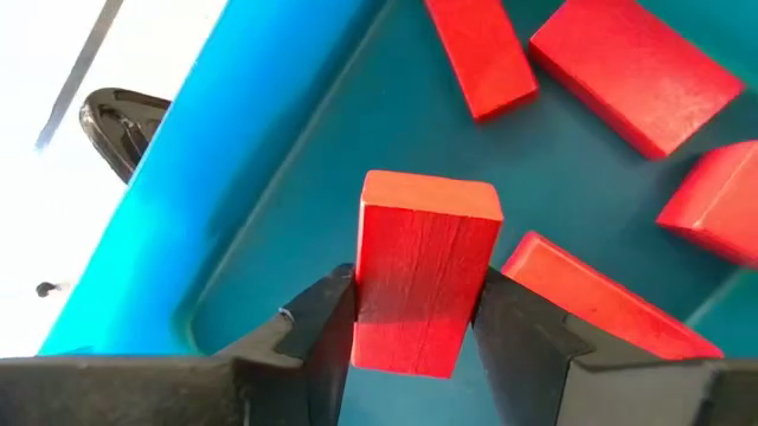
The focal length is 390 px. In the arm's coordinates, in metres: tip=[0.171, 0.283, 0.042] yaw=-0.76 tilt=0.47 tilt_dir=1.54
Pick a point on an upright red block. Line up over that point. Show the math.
Upright red block: at (421, 284)
Going straight down, the gripper lands at: (417, 283)
Error right in the image ≈ 0.005 m
Error up in the image ≈ 0.003 m
Image right, in the arm's axes = (cos(yaw), sin(yaw)) = (cos(-0.76), sin(-0.76)) = (0.725, -0.689)
Image up, in the arm's axes = (-sin(yaw), cos(yaw)) = (0.689, 0.725)
Move = error right · image right + error up · image up = 0.005 · (0.725, -0.689) + 0.003 · (0.689, 0.725) = (0.006, -0.001) m
Target = tip + move = (0.171, 0.283) + (0.006, -0.001) = (0.177, 0.282) m
Distance to move = √(0.006² + (-0.001)²) = 0.006 m
Already lined up (within 0.02 m)? 0.006 < 0.02, so yes
